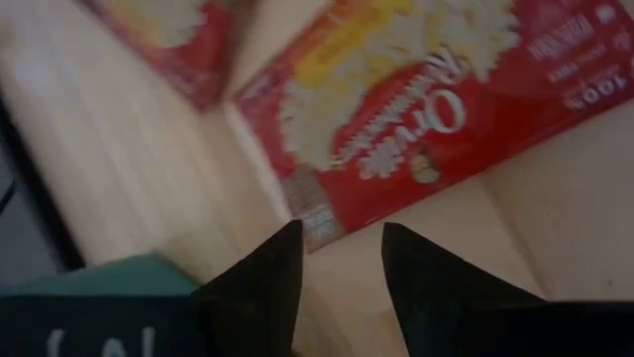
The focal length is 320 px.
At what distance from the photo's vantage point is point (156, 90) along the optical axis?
24.2 cm

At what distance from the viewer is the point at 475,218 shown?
0.524ft

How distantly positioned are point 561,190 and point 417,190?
2.42 inches

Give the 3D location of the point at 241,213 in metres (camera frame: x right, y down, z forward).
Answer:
(-0.055, 0.022, 0.226)

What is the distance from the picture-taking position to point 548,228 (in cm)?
14.7

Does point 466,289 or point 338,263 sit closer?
point 466,289

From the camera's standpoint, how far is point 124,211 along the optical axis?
294 mm

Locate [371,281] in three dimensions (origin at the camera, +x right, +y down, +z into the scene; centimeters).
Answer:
(3.1, 5.9, 19.2)

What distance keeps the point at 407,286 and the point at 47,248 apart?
418 millimetres

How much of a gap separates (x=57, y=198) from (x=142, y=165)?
16.5 centimetres

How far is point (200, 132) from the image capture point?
0.750ft

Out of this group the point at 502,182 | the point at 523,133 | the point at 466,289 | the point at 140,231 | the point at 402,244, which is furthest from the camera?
the point at 140,231

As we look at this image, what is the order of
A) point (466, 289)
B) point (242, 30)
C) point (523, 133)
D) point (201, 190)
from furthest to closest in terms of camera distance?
point (201, 190), point (242, 30), point (523, 133), point (466, 289)

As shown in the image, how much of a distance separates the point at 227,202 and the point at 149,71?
0.385 feet

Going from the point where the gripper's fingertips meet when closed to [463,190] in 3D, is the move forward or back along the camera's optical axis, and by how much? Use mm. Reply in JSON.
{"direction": "forward", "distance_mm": 48}

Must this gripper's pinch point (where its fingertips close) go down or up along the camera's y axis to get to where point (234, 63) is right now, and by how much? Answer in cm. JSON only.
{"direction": "up", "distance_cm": 9.4}

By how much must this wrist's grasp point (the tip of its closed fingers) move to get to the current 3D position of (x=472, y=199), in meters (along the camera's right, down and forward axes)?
(0.065, -0.010, 0.048)

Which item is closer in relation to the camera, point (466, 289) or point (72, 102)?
point (466, 289)

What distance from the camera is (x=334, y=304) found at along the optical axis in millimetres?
208

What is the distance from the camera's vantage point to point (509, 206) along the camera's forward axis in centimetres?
15.2

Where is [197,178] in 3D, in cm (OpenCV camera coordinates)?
(-9.1, -0.2, 24.0)

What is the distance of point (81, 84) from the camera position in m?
0.286

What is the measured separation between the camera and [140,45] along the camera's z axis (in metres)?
0.240

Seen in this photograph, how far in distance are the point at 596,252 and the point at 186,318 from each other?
6.95 inches

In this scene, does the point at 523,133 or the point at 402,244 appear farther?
the point at 523,133

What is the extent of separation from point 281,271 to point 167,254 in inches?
9.61

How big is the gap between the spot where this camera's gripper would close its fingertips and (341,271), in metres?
0.097
